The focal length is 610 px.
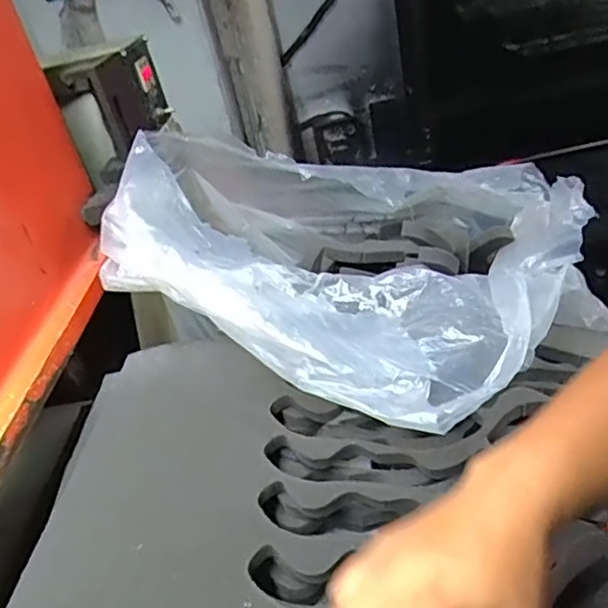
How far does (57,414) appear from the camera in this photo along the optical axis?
72.7cm

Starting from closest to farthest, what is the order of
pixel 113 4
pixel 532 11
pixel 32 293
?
pixel 32 293 < pixel 113 4 < pixel 532 11

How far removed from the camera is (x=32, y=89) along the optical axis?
721 mm

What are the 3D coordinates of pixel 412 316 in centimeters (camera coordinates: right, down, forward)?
(10.4, 1.2, 57.8)

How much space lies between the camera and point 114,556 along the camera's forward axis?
0.47 meters

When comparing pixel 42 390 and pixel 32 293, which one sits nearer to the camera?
pixel 42 390

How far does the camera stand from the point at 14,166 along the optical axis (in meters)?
0.67

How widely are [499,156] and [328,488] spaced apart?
1.71 meters

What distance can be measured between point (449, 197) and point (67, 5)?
1025 mm

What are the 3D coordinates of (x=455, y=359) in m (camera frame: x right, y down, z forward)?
(0.130, 0.048, 0.515)

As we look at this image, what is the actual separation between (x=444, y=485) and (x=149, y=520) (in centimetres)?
24.0

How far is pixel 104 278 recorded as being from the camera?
0.70 meters

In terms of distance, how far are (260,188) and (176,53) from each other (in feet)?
2.52

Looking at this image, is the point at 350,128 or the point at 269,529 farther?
the point at 350,128

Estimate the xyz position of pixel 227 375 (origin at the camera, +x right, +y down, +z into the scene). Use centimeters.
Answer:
(-7.8, 7.5, 63.8)

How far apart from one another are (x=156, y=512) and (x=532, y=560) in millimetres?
320

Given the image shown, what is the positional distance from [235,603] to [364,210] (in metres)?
0.65

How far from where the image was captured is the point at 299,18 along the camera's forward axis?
1565 millimetres

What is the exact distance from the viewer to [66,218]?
2.437 ft

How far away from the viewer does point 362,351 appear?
0.54 meters

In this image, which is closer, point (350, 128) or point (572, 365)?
point (572, 365)

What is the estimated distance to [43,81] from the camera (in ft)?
2.43

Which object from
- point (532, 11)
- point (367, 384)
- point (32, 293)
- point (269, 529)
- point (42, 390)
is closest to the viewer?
point (269, 529)
